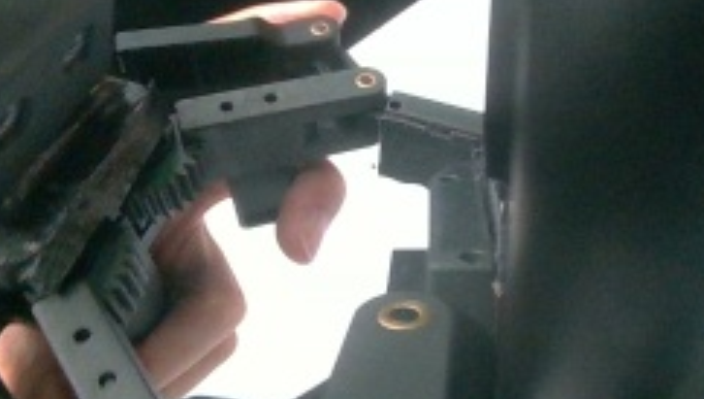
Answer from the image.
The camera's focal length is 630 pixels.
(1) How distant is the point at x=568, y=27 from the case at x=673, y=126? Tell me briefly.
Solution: Approximately 8 mm.
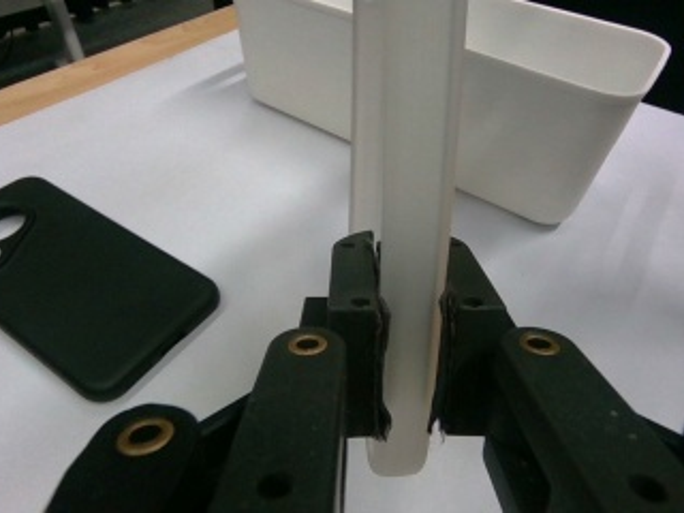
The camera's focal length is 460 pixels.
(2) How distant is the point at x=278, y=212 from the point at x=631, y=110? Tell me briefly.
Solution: Approximately 198 mm.
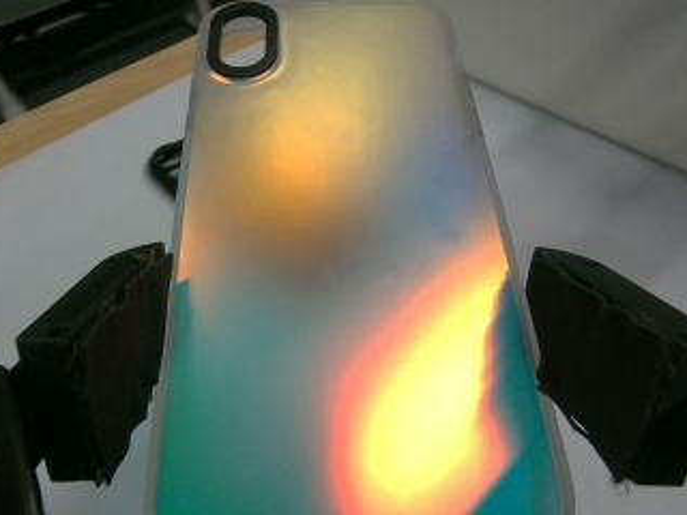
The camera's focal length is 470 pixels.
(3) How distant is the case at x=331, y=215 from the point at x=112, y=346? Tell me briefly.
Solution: Approximately 46 mm.
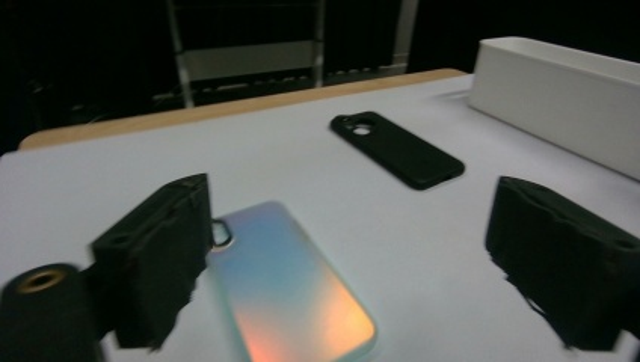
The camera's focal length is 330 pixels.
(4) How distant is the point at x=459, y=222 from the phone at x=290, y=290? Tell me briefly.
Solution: Approximately 161 mm.
